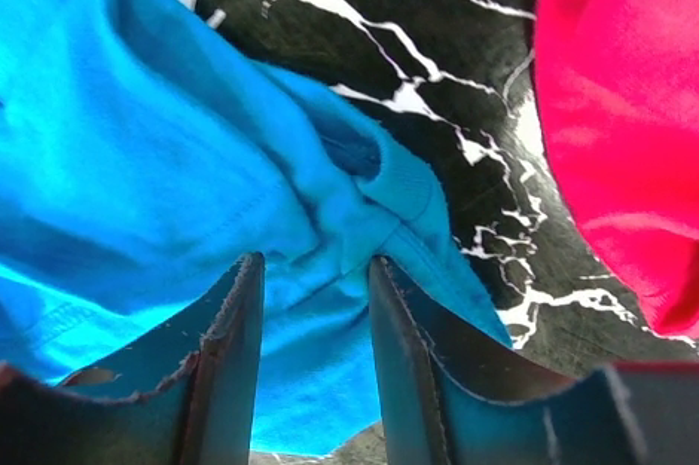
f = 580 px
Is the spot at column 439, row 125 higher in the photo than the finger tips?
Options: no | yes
yes

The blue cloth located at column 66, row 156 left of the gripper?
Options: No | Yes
Yes

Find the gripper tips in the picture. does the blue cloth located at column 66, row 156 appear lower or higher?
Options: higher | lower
higher

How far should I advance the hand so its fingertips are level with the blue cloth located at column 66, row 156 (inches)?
0.9 in

